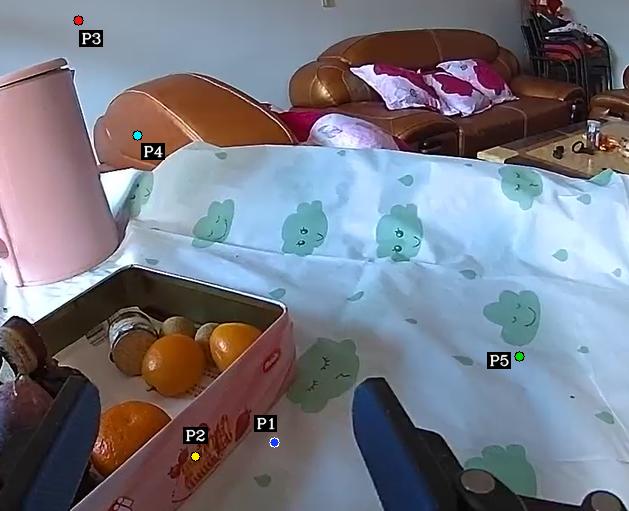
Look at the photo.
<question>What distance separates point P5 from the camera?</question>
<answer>The depth is 11.2 inches.</answer>
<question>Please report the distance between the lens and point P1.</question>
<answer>Estimated at 9.4 inches.</answer>
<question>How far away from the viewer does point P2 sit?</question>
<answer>8.2 inches.</answer>
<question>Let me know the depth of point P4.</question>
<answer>It's roughly 59.5 inches from the lens.</answer>
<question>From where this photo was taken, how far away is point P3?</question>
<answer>Point P3 sits about 76.9 inches away.</answer>
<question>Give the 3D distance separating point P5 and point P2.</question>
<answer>Looks like 8.1 inches.</answer>
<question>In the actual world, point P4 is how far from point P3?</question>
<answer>Around 41.4 inches.</answer>
